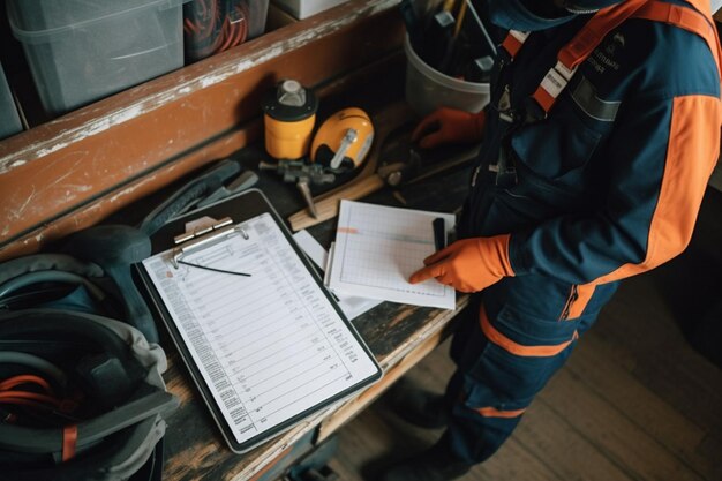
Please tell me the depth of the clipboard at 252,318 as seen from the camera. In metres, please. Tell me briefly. 1.23 m.
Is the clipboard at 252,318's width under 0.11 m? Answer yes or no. No
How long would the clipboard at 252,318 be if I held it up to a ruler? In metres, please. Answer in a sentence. That's around 0.32 m.
